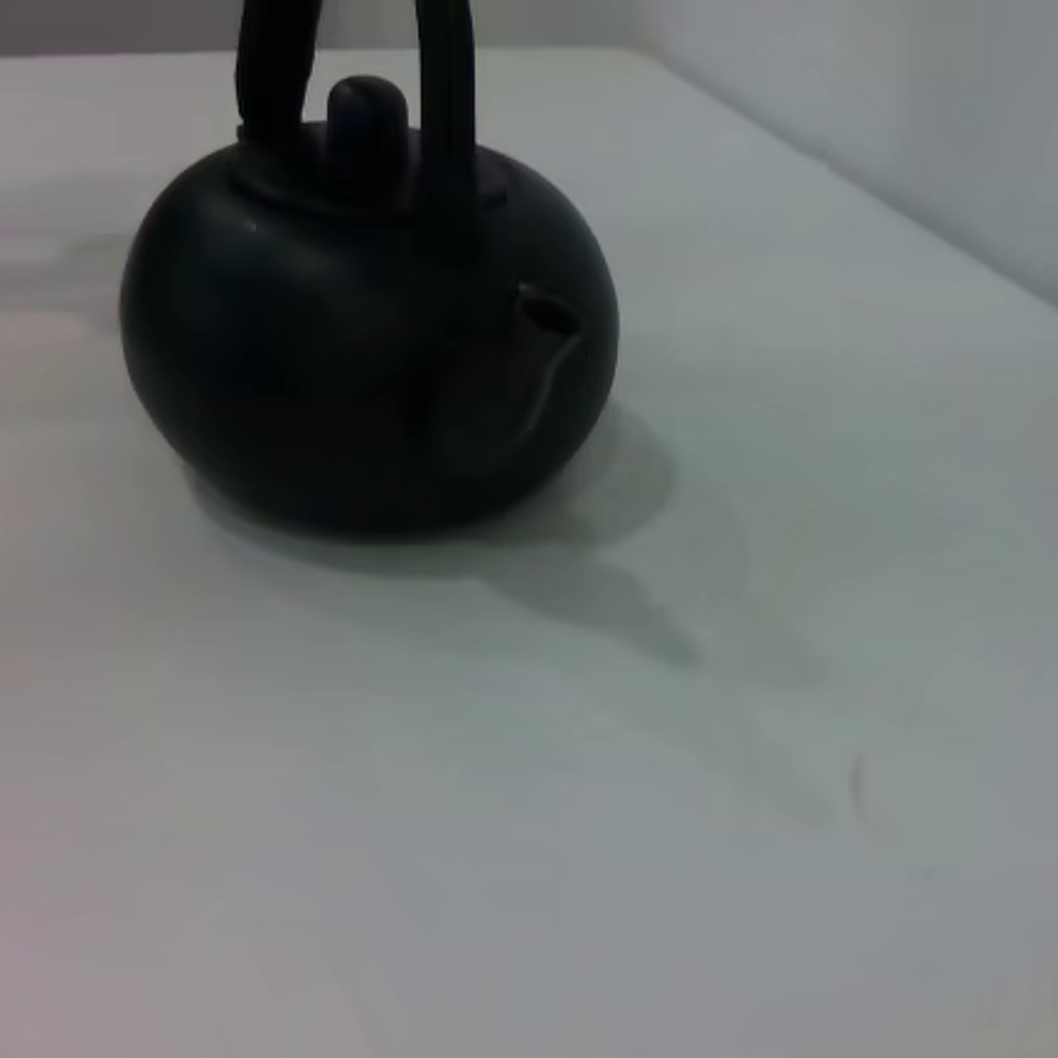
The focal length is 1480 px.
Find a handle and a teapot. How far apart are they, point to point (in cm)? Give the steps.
Handle: pixel (446, 75), depth: about 34.2 cm
Teapot: pixel (370, 343), depth: about 35.0 cm
Offset in the image plane: about 6.3 cm
Depth offset = 35.0 - 34.2 = 0.8 cm
Distance = sqrt(offset in the image plane^2 + depth offset^2) = sqrt(6.3^2 + 0.8^2) = 6.4 cm
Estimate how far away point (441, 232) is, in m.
0.35
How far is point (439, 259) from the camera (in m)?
0.35
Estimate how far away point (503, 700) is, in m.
0.35
